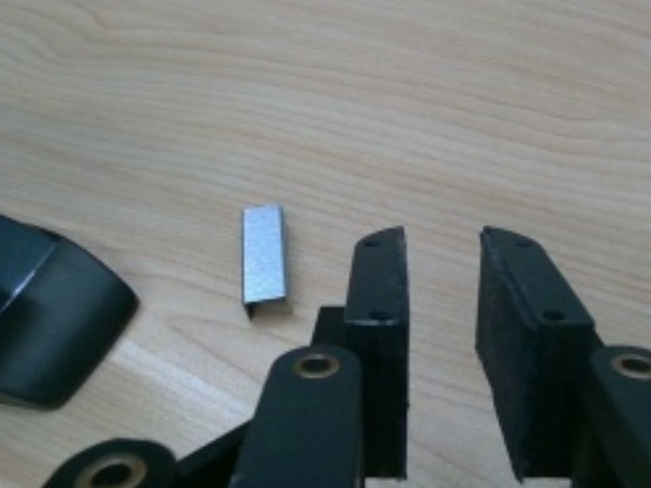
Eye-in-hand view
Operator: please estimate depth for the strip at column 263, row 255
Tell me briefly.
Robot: Depth: 16.8cm.
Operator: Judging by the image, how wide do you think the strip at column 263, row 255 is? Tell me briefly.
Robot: Somewhere near 1.2cm.
